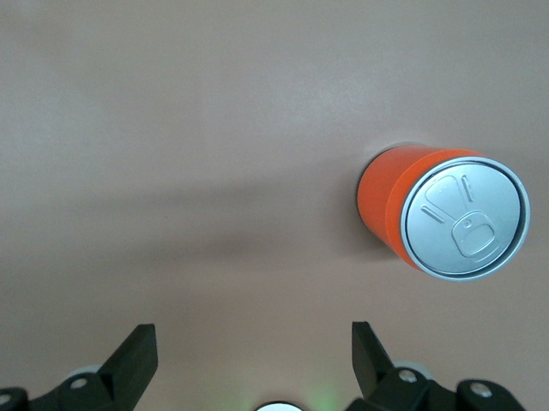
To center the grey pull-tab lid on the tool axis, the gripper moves 10.1 inches to the right and 0.8 inches up.
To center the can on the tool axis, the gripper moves 9.2 inches to the right and 1.0 inches up.
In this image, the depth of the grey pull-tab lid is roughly 16.6 inches.
